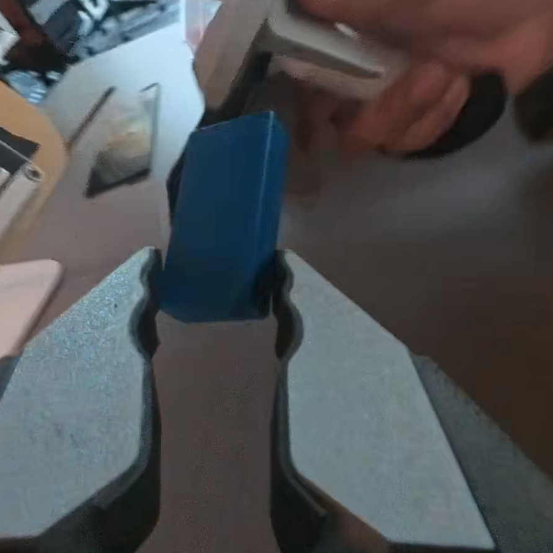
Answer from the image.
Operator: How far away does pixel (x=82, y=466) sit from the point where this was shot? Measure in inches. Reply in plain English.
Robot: Measured from the camera, pixel (x=82, y=466) is 2.7 inches away.
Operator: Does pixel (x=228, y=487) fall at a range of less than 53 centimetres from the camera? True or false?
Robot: True.
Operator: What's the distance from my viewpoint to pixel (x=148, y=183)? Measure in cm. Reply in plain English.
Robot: In camera coordinates, pixel (x=148, y=183) has a depth of 44.5 centimetres.
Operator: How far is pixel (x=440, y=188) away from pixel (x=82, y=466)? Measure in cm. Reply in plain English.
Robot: The estimated distance from pixel (x=82, y=466) to pixel (x=440, y=188) is 27.9 centimetres.
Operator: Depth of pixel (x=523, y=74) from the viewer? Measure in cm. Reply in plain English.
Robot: Pixel (x=523, y=74) is at a depth of 24.1 centimetres.
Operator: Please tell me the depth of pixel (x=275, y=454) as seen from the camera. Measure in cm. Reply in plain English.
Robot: Pixel (x=275, y=454) sits 7.7 centimetres from the camera.
